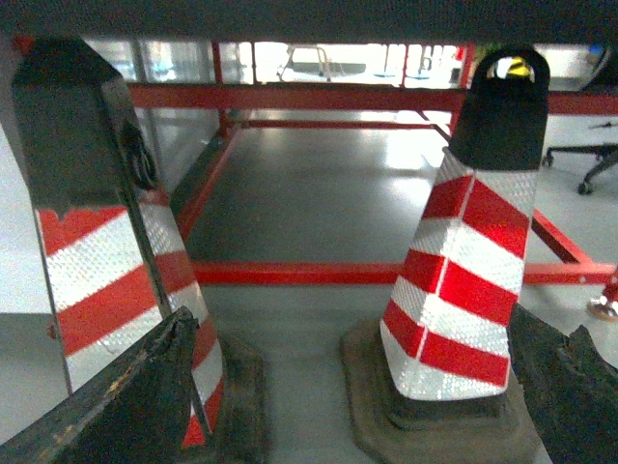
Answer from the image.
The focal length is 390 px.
Which of these is closer to the viewer: the spot at pixel (55, 196) or the spot at pixel (549, 435)?
Answer:
spot at pixel (549, 435)
Please compare the spot at pixel (431, 244) and the spot at pixel (112, 291) and say which is nearer to the camera.
Answer:
spot at pixel (112, 291)
What's the camera depth reading for the spot at pixel (85, 306) (centimeters)? Leave out the unit.
Answer:
46.9
Compute the depth of the spot at pixel (536, 113) in camera coordinates. Measure in centimeters. Leave out the unit.
Answer:
49.3
Quick one: depth of the spot at pixel (200, 443) (centimeters)? Leave out the unit.
Answer:
58.5
Judging from the image, how far is the spot at pixel (112, 291) from the spot at pixel (85, 306) (centimeters)? Leave out the unit.
Answer:
4.1
